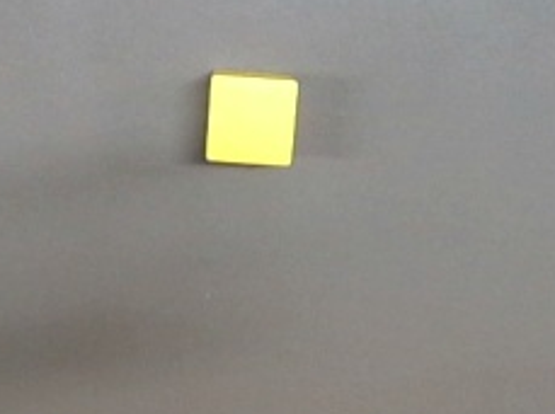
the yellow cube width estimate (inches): 2
